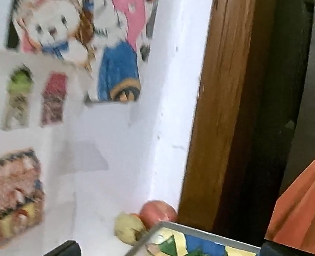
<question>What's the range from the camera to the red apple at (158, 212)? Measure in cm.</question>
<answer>47.7</answer>
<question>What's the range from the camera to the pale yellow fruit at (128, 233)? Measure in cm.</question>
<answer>43.0</answer>
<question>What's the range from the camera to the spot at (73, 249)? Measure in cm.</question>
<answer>12.0</answer>
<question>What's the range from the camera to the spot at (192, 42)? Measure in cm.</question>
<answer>50.8</answer>
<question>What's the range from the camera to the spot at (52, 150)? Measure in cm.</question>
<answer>32.1</answer>
